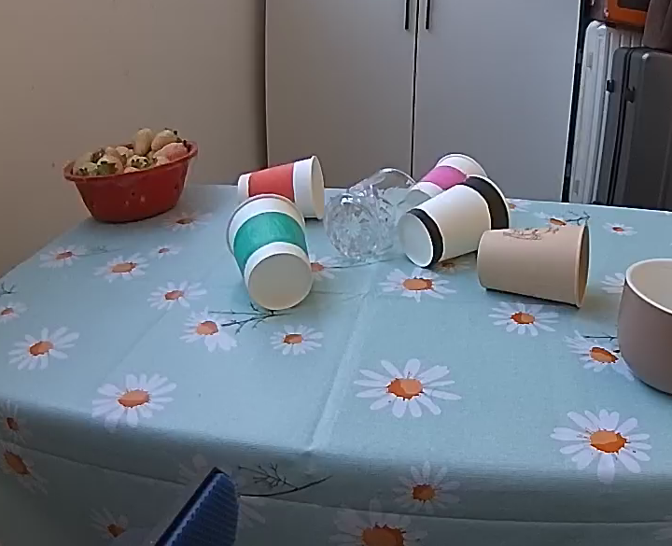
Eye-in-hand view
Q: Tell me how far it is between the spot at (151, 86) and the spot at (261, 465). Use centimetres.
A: 121.2 cm
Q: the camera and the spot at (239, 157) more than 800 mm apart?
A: Yes
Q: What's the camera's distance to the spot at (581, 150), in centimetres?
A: 163.6 cm
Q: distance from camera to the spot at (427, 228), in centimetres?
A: 51.8 cm
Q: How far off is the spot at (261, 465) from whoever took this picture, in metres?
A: 0.328 m
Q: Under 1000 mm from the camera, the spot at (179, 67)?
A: No
